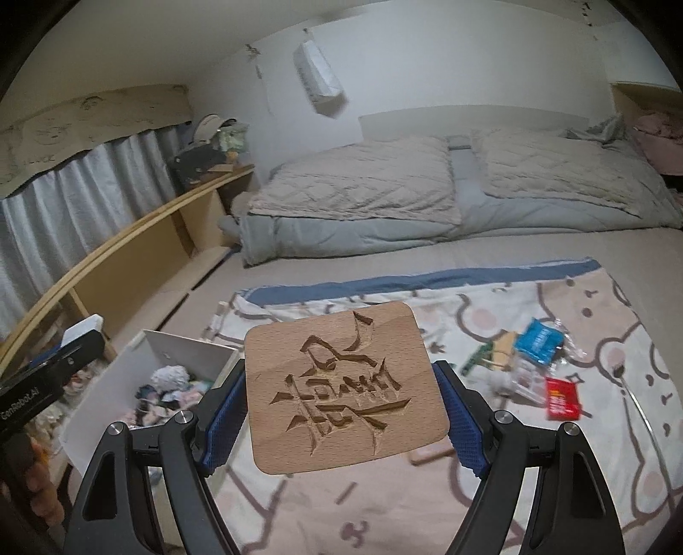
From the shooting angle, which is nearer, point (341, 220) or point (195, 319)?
point (195, 319)

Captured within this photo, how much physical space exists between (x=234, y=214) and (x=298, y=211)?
0.29m

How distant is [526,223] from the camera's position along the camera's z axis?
647 mm

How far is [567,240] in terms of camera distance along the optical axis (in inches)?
22.23

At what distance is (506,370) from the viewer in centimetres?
31.5

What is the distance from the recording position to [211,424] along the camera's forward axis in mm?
69

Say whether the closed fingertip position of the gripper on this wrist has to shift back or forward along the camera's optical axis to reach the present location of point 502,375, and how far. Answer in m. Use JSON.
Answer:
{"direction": "forward", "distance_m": 0.168}

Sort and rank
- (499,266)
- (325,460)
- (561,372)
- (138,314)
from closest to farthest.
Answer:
(325,460) < (561,372) < (499,266) < (138,314)

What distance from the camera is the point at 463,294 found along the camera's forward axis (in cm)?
46.5

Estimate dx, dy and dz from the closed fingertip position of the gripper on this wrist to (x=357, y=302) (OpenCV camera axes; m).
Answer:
(0.027, -0.019, 0.399)

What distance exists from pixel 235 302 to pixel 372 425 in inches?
22.67

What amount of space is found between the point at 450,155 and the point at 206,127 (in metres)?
1.04

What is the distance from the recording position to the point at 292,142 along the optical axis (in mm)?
1069

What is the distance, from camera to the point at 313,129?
1017mm

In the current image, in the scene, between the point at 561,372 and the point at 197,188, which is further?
the point at 197,188

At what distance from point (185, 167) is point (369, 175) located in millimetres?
867

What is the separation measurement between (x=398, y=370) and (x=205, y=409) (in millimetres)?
72

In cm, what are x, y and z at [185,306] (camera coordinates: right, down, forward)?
(-50.5, 4.3, 72.8)

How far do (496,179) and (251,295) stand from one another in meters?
0.82

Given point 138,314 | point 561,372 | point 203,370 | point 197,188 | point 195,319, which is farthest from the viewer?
point 197,188

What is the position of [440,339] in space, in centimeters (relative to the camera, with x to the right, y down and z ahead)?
(16.2, 7.7, 41.7)

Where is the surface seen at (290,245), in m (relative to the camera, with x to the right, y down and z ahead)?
(-0.172, -0.153, 0.820)

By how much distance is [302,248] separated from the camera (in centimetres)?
81.4

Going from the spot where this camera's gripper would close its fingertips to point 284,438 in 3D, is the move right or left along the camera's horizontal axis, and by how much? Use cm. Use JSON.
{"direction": "left", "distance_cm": 2.2}

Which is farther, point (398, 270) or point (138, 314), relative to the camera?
point (138, 314)

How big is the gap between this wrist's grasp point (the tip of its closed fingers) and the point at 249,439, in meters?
0.32

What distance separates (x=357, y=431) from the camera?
0.08 metres
